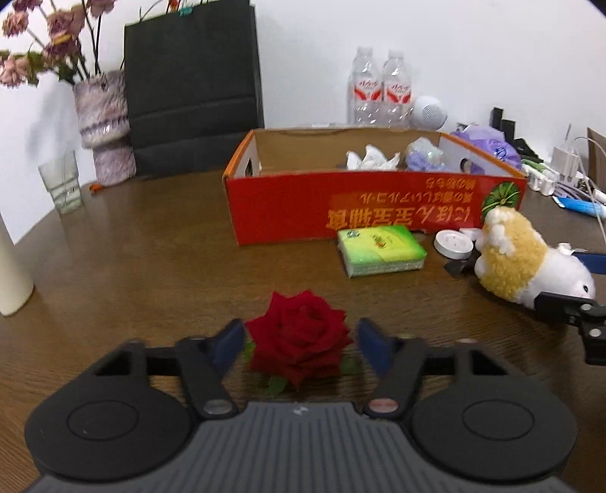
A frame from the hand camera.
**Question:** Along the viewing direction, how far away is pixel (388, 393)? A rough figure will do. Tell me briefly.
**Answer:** Pixel (388, 393) appears at a camera distance of 6 cm.

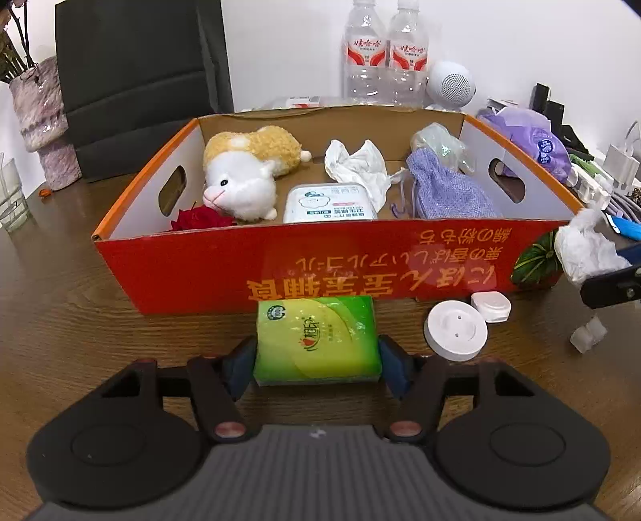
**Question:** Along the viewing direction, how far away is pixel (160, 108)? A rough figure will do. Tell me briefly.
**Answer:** Pixel (160, 108) appears at a camera distance of 31 cm.

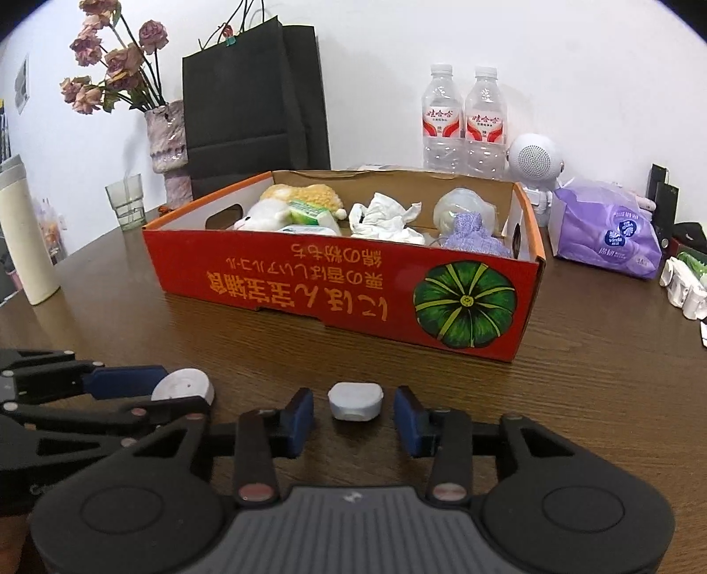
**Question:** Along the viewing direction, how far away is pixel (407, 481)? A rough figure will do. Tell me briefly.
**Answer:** Pixel (407, 481) appears at a camera distance of 13 cm.

